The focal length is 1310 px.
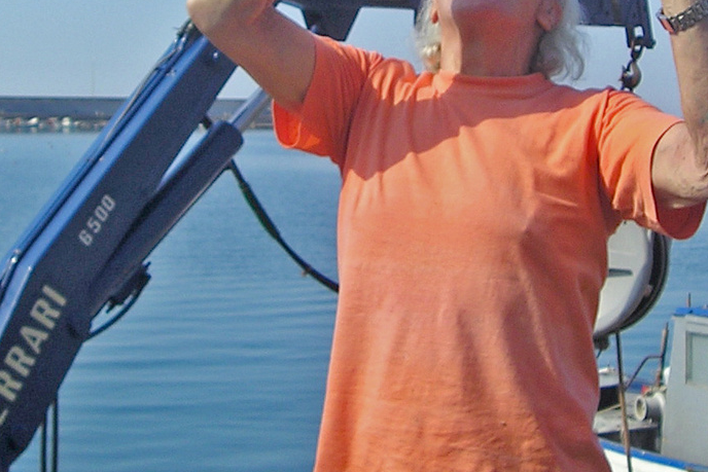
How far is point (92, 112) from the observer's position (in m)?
65.4

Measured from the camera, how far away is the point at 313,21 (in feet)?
13.4

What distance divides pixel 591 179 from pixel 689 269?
28.4 metres

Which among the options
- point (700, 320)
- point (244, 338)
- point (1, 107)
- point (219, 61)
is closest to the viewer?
point (219, 61)

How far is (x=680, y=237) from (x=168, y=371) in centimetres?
1546

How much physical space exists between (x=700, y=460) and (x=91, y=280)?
7.88m

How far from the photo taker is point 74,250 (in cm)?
424

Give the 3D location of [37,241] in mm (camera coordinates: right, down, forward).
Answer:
(-1021, 13, 4294)

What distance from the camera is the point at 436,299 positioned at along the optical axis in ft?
6.32

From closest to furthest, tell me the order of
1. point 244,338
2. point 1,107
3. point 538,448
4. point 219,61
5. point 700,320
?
point 538,448 < point 219,61 < point 700,320 < point 244,338 < point 1,107

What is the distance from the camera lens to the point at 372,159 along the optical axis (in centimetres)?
208

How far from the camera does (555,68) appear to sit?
2.17 m

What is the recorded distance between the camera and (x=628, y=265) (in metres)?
4.36

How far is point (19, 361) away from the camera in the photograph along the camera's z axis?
418cm

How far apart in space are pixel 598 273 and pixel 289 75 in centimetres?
59

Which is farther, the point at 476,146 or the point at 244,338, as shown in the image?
the point at 244,338

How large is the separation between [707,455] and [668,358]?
47.2 inches

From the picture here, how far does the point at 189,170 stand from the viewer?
14.5ft

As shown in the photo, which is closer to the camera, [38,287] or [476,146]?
[476,146]

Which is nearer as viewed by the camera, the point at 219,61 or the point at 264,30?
the point at 264,30

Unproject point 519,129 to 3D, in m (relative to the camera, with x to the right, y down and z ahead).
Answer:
(0.25, -0.16, 1.98)

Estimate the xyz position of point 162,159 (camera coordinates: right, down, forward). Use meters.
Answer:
(-0.63, -0.25, 4.30)

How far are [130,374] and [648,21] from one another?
12.9m
